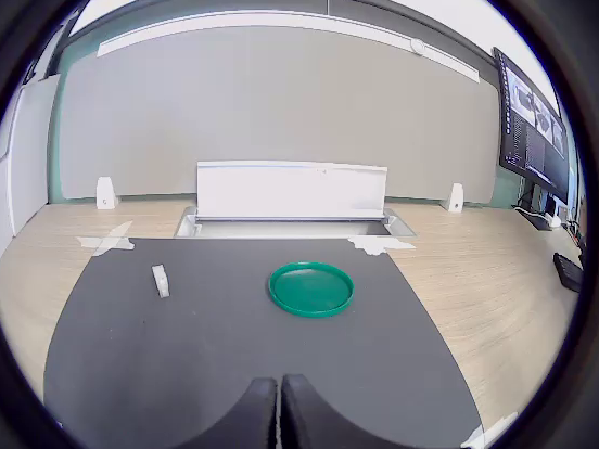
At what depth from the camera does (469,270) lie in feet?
1.159

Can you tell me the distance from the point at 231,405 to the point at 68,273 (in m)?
0.271

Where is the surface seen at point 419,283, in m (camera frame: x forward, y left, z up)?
(0.326, -0.140, -0.069)

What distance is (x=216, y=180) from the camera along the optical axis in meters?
0.464

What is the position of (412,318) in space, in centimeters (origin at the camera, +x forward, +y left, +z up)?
(27.0, -11.3, -9.3)

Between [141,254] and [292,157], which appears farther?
[292,157]

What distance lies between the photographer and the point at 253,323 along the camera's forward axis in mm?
256

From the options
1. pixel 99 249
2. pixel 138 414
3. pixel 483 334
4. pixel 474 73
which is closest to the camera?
pixel 138 414

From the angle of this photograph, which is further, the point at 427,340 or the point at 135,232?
the point at 135,232

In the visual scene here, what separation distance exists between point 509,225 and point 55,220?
0.981 m

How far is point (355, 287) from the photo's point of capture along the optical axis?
31.5 cm

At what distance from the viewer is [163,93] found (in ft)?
1.301

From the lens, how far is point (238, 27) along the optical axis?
1.196 feet

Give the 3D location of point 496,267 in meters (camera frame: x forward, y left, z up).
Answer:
(0.361, -0.309, -0.067)

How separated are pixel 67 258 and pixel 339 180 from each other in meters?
0.450

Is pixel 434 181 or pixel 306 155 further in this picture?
pixel 434 181

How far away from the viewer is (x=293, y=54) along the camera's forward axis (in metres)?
0.402

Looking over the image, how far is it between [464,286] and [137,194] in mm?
531

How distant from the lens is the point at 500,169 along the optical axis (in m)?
0.583

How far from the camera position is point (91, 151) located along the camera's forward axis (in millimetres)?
410

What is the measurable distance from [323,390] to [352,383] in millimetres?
23

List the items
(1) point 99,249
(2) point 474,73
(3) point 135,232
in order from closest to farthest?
(1) point 99,249, (3) point 135,232, (2) point 474,73

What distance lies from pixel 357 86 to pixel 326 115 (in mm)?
76
